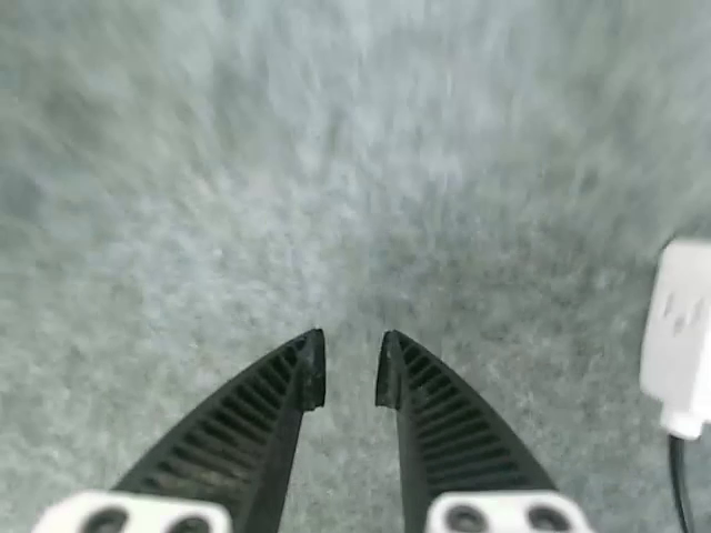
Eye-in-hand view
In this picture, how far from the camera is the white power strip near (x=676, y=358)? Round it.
15 cm

